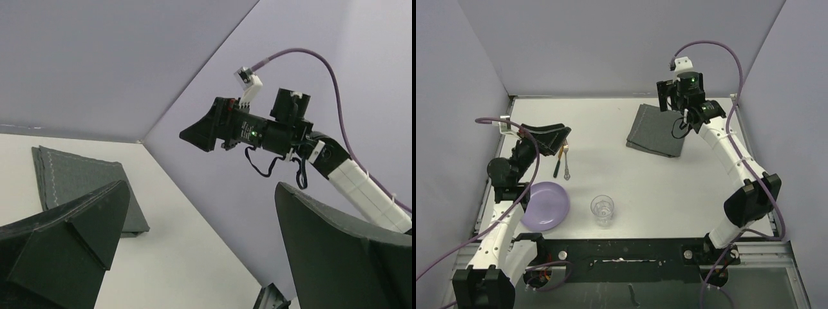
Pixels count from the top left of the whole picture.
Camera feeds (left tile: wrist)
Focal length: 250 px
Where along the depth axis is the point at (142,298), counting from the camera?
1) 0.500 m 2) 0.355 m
1

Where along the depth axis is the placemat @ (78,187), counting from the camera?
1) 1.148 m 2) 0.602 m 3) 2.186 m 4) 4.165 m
2

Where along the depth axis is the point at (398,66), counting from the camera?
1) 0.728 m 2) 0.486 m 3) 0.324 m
1

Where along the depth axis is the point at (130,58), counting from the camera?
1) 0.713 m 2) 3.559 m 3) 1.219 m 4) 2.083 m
1

